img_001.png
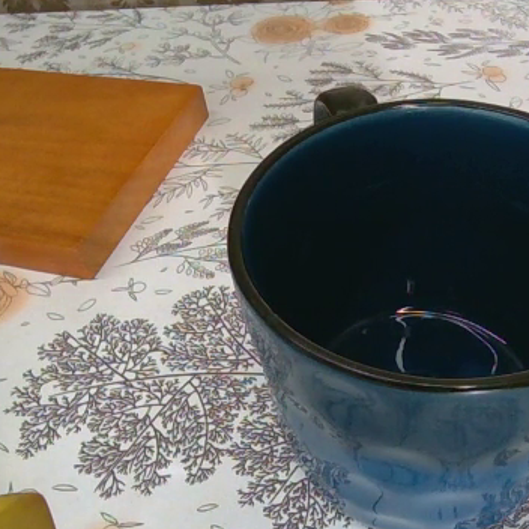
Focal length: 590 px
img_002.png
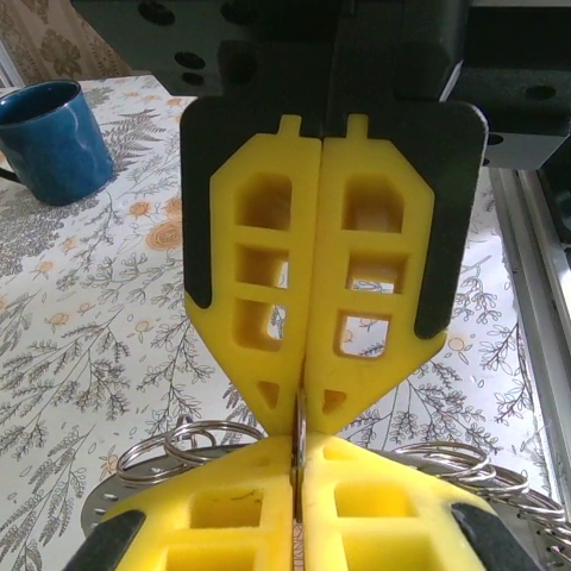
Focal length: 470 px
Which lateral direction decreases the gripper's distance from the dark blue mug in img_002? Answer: Left
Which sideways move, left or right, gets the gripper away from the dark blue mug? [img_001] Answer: Left
